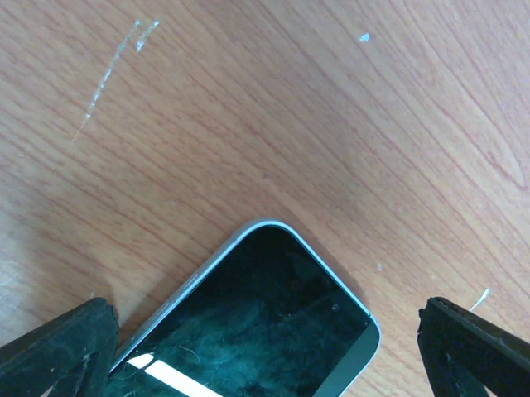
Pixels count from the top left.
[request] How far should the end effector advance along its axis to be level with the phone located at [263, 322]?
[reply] 1.1 cm
